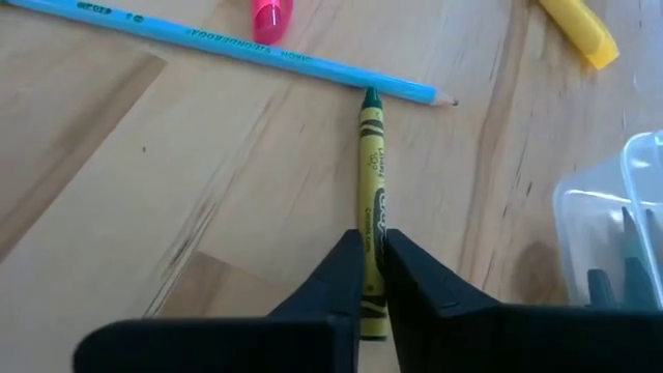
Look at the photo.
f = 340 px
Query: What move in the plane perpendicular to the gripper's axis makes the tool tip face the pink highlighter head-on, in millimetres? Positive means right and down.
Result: -34, -71
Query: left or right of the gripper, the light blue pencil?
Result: left
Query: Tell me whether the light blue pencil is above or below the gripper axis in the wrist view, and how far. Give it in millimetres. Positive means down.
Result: -69
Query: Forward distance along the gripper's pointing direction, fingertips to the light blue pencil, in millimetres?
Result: 21
